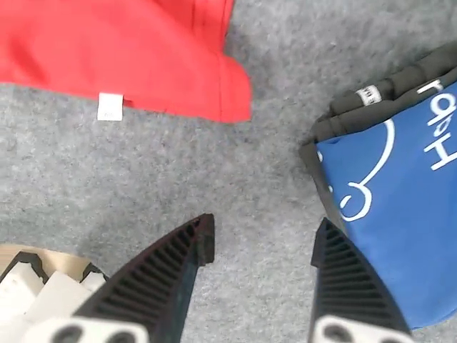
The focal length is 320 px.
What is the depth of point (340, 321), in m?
0.077
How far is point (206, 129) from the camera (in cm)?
21.6
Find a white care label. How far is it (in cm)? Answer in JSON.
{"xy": [110, 103], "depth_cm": 20.3}
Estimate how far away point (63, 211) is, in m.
0.237
